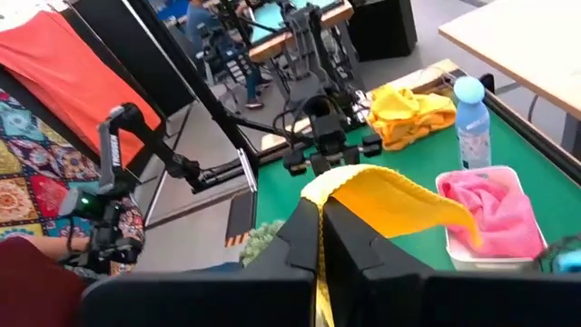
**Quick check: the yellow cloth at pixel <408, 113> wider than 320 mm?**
no

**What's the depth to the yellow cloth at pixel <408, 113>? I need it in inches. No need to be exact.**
30 in

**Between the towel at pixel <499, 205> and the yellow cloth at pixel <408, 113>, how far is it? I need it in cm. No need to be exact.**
33 cm

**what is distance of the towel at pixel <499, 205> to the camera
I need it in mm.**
505 mm

